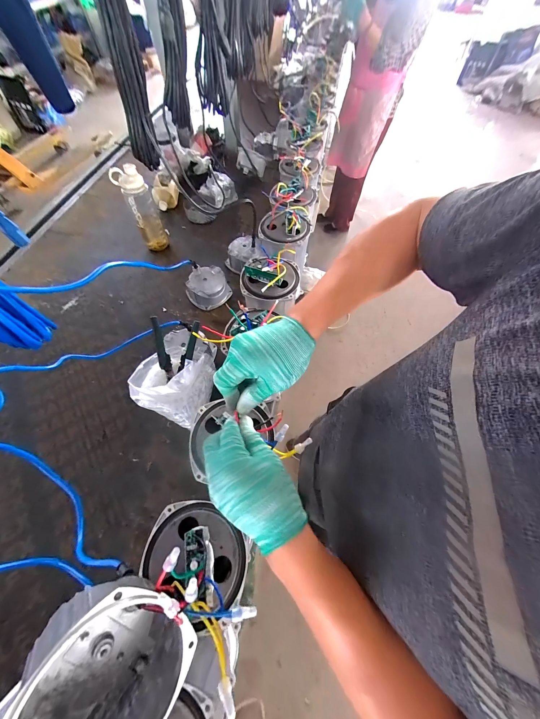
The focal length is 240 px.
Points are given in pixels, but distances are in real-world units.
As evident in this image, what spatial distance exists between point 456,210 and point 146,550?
1.830ft

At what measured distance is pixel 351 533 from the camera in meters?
0.268

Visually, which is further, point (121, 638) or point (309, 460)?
point (309, 460)

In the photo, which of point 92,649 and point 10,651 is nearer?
point 92,649

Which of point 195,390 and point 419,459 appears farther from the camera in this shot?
point 195,390

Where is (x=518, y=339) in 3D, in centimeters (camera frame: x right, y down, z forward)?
(18.0, -1.5, 17.5)

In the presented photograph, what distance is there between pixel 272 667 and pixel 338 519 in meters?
1.217

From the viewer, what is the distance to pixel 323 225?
2391 mm

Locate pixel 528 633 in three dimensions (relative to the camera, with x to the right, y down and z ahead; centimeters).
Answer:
(13.7, 14.5, 12.8)

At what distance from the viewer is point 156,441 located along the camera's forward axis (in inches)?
23.73

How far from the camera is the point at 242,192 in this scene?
3.889 ft

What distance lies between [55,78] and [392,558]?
1118 mm

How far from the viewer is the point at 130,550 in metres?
0.504

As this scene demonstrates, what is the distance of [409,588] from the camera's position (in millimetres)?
192

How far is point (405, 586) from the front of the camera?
19.6cm

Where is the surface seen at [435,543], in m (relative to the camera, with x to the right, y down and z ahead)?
(0.124, 0.139, 0.182)

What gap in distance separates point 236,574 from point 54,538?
48.2cm

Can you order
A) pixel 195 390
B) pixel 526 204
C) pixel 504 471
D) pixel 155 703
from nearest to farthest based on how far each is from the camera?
pixel 504 471
pixel 526 204
pixel 155 703
pixel 195 390

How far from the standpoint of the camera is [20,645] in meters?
0.442

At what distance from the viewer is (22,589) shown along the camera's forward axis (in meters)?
0.462

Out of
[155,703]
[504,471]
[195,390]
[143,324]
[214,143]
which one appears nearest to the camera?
[504,471]

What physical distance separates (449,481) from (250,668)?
1.378 m

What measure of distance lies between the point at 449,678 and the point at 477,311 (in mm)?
273
